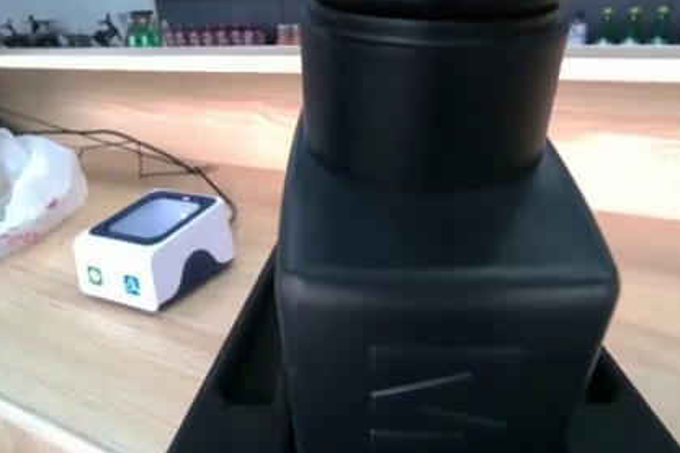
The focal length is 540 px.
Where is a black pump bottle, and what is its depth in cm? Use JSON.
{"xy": [437, 282], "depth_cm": 5.6}
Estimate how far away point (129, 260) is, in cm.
44.7
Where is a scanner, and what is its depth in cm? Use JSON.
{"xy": [156, 247], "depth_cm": 45.0}
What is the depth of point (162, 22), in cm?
247.7
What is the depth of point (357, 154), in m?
0.066
